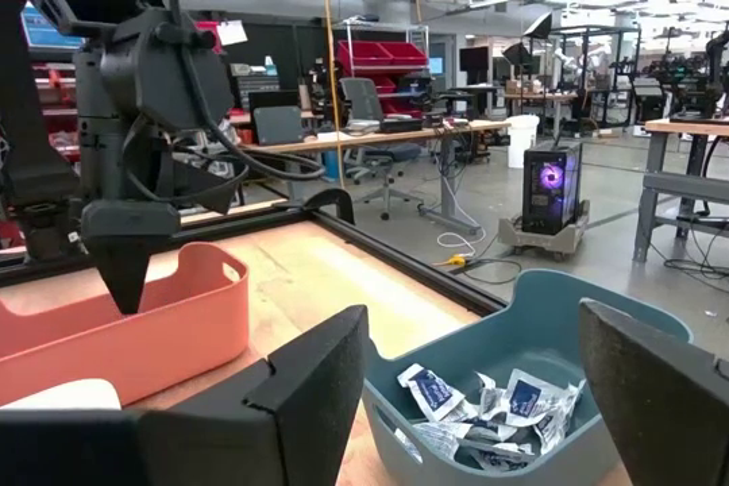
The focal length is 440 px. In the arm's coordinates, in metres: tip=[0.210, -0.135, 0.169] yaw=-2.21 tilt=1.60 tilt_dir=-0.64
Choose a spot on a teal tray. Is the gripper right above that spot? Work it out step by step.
Teal tray: pixel (546, 313)
Where the gripper would land: below the picture
Error right in the picture ≈ 0.087 m
Error up in the picture ≈ 0.240 m
Picture right, in the arm's axes = (cos(yaw), sin(yaw)) = (cos(-2.21), sin(-2.21)) = (-0.597, -0.803)
Picture up, in the arm's axes = (-sin(yaw), cos(yaw)) = (0.803, -0.597)
Move = error right × picture right + error up × picture up = 0.087 × (-0.597, -0.803) + 0.240 × (0.803, -0.597) = (0.141, -0.213) m
New position = tip + move = (0.210, -0.135) + (0.141, -0.213) = (0.351, -0.348) m
Length of the move = √(0.141² + (-0.213)²) = 0.255 m
Lined up (within 0.02 m)? 0.255 ≥ 0.02, so no
